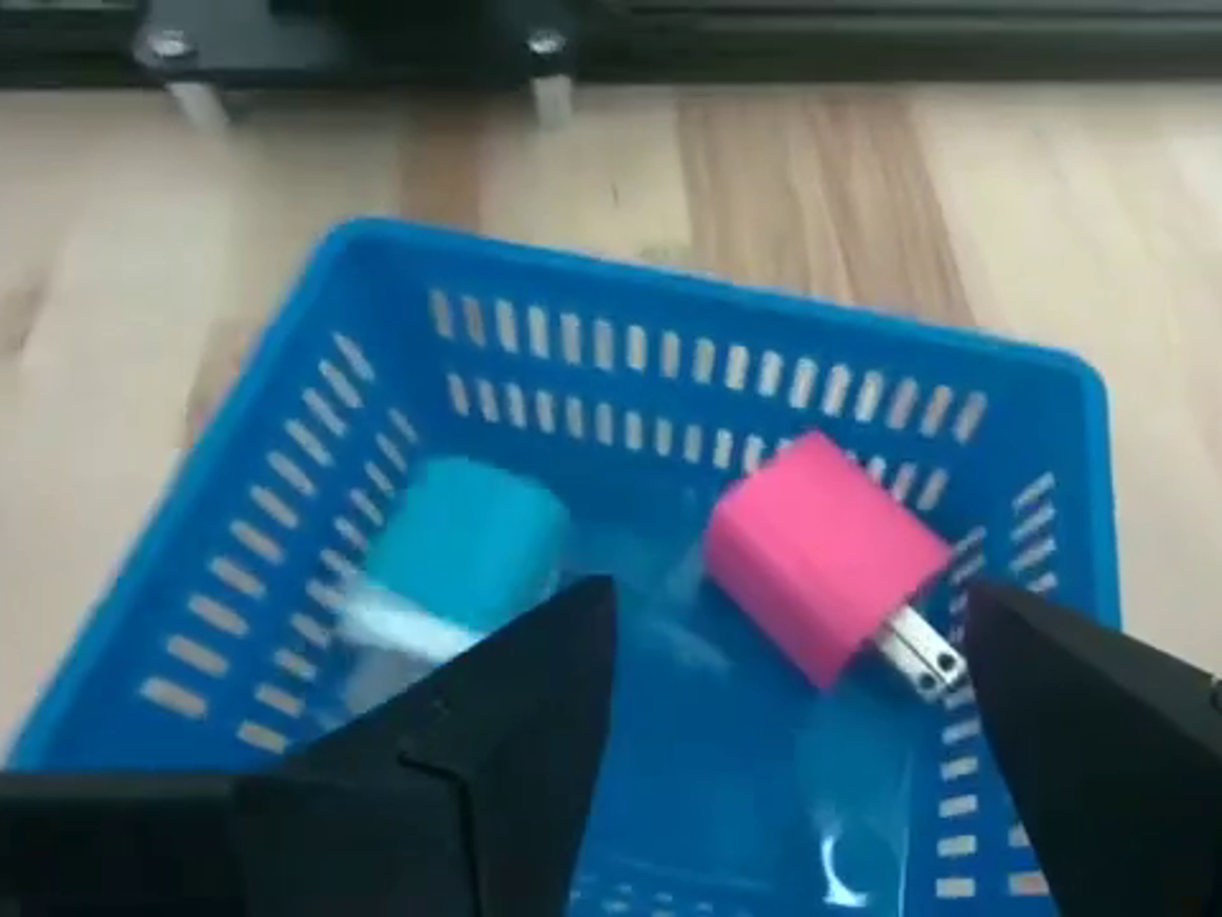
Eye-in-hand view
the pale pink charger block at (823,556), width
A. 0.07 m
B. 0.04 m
B. 0.04 m
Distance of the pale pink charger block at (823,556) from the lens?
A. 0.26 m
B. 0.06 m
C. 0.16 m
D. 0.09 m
C. 0.16 m
